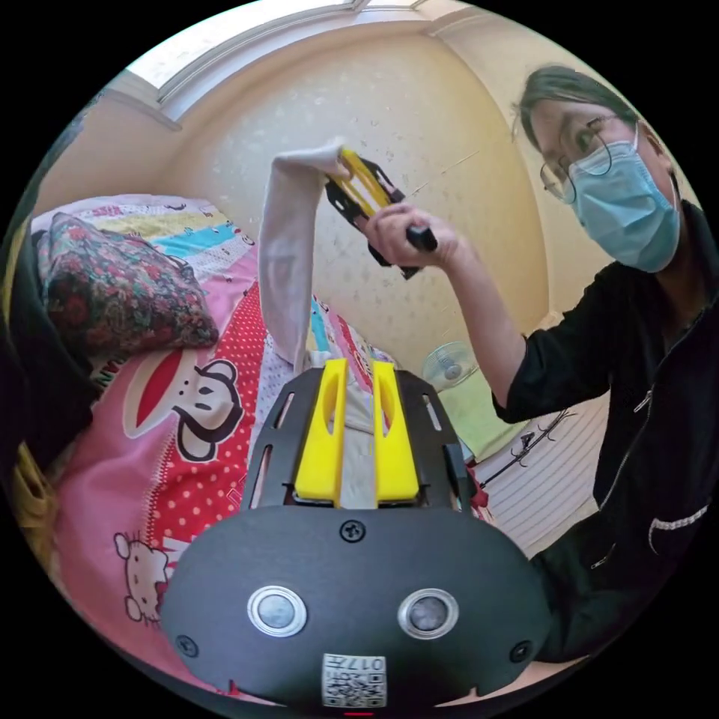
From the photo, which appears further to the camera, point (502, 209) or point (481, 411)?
point (481, 411)

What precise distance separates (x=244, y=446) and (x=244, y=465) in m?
0.034

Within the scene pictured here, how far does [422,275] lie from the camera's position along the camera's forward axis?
5.675 feet

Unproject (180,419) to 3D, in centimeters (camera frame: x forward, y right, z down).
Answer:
(22.6, -25.3, 7.4)

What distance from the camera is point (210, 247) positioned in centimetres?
64.5

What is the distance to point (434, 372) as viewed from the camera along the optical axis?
178.4 centimetres

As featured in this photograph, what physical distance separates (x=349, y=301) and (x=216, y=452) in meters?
1.580

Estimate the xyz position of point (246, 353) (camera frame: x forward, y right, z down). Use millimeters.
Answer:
(460, -275, -33)

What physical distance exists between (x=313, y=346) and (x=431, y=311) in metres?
1.509

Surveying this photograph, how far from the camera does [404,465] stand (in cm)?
7.0

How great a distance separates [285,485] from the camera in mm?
62

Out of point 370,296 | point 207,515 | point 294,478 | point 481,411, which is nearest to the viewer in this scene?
point 294,478

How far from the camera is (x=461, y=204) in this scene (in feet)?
4.329

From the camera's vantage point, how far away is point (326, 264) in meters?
1.437

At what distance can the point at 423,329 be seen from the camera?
209.7 centimetres

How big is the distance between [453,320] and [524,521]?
284.1 centimetres

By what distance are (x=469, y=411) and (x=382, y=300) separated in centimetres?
181.7

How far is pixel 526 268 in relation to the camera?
1.908 meters

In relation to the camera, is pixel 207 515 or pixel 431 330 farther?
pixel 431 330

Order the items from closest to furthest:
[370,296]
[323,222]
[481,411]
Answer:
[323,222] < [370,296] < [481,411]

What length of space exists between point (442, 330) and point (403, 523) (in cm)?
235.0

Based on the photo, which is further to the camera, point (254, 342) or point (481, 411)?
point (481, 411)

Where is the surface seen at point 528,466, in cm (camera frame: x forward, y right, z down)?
(212.3, 223.9, 134.1)
